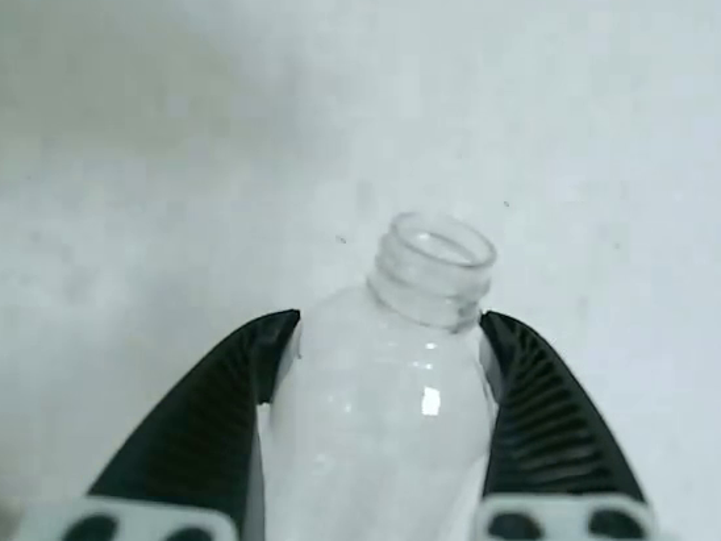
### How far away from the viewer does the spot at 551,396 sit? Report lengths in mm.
103 mm

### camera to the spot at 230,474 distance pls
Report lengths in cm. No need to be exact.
9 cm

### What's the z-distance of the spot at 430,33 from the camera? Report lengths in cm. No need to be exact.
18 cm

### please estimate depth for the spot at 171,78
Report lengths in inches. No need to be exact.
7 in

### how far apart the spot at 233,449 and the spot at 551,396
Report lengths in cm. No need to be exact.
5 cm

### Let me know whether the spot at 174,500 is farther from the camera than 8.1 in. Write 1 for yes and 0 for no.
0

